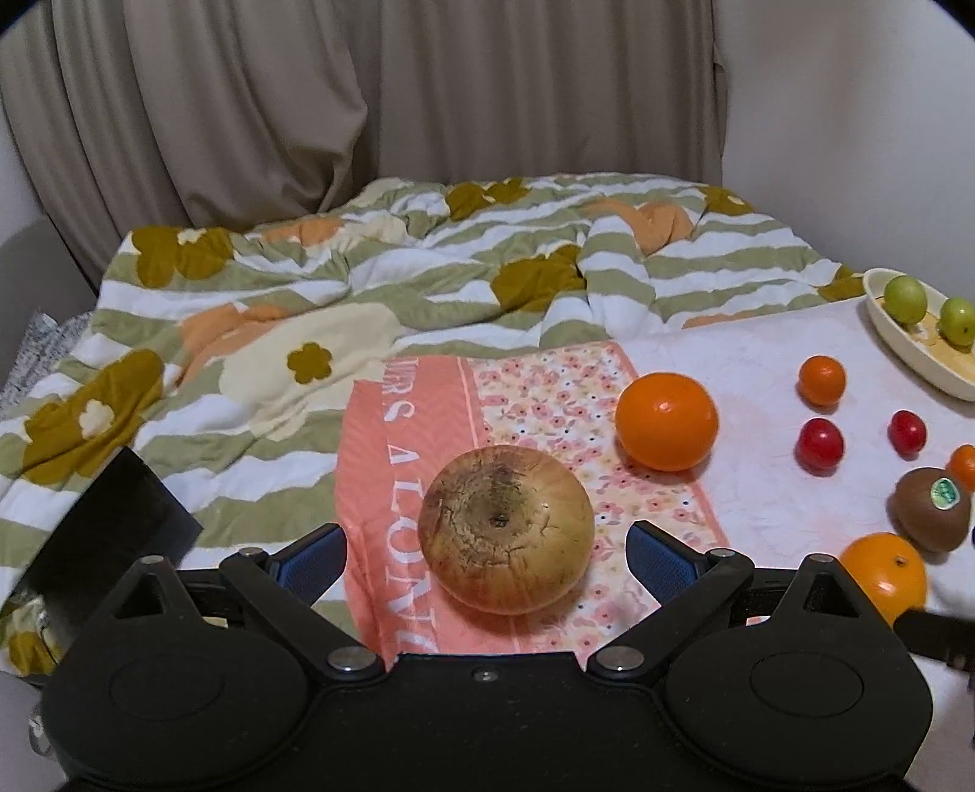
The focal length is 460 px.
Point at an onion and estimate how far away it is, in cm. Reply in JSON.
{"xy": [506, 529], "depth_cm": 16.7}
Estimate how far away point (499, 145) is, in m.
1.194
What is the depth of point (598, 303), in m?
0.603
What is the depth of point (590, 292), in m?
0.616
